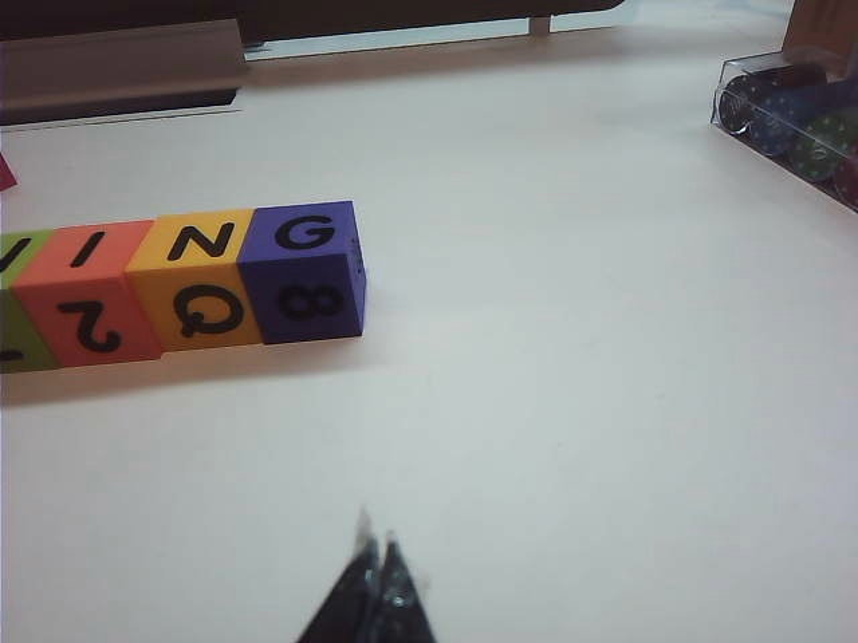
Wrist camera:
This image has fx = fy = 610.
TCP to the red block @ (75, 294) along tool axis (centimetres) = 18.9
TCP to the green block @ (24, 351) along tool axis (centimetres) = 18.8
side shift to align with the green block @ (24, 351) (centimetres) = left by 20.3
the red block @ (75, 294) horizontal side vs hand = left
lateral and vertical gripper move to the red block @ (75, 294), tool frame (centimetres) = left by 16.7, down by 6.0
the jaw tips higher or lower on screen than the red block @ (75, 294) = lower
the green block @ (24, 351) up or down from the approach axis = down
